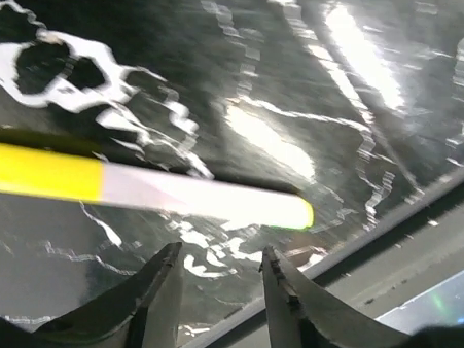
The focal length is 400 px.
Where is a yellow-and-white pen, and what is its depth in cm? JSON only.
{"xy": [15, 169], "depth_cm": 10.9}
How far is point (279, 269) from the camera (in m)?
0.112
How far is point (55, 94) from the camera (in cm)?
10.4
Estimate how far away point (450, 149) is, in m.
0.186
